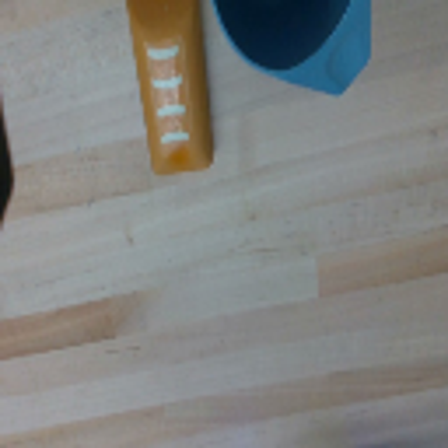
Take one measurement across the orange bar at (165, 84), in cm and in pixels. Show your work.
Real size ≈ 4.4 cm
Edge pixels: (142, 88), (205, 79)
Apparent size = √((205 − 142)² + (88 − 79)²) = 64 px
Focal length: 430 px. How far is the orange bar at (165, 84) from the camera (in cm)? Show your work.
Distance from the camera = focal length × real size ÷ apparent size = 430 × 4.4 ÷ 64 = 29.6 cm
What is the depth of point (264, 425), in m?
0.454
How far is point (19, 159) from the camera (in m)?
0.350
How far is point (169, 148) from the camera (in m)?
0.319
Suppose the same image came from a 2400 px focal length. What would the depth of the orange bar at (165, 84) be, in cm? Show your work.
Distance from the camera = focal length × real size ÷ apparent size = 2400 × 4.4 ÷ 64 = 165.0 cm
